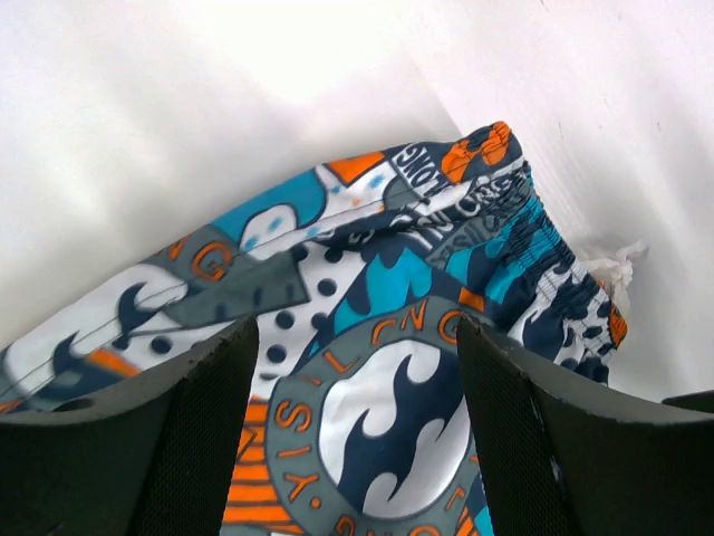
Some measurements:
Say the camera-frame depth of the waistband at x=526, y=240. About 24.3 cm.
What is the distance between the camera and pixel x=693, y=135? Close to 31.3 cm.
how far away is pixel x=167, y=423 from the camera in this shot The depth is 8.2 cm.
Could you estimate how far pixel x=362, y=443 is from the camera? Looks like 24.7 cm.
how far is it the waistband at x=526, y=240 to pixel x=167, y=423 About 21.2 cm.
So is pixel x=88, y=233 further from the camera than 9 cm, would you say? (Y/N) Y.
